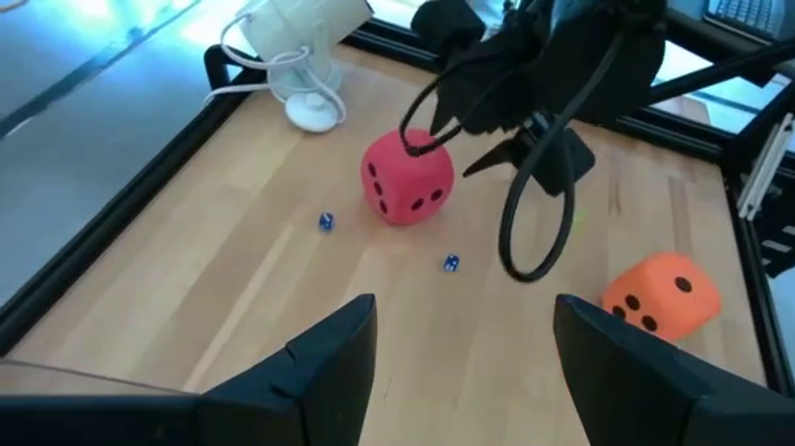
(1) Left/right offset of the orange die at pixel (664, 296) with respect to the end effector? No need to be exact. Use a full sentence.
Solution: The lateral shift required before the jaws line up with the orange die at pixel (664, 296) is 23 centimetres right.
(2) Could you tell me how far to the left or right the red die at pixel (409, 182) is from the fingers? No need to be exact. Use a full sentence.
Solution: The left-right offset of the red die at pixel (409, 182) with respect to the end effector is 3 centimetres left.
(3) Are my finger tips less than 80 centimetres off from the small blue die at pixel (452, 260)?
Solution: yes
